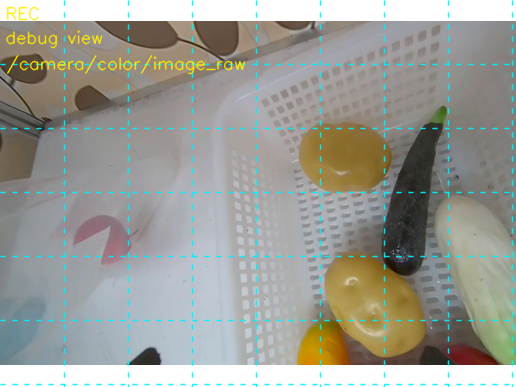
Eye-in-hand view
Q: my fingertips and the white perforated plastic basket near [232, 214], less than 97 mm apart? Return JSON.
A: {"estimate": false}
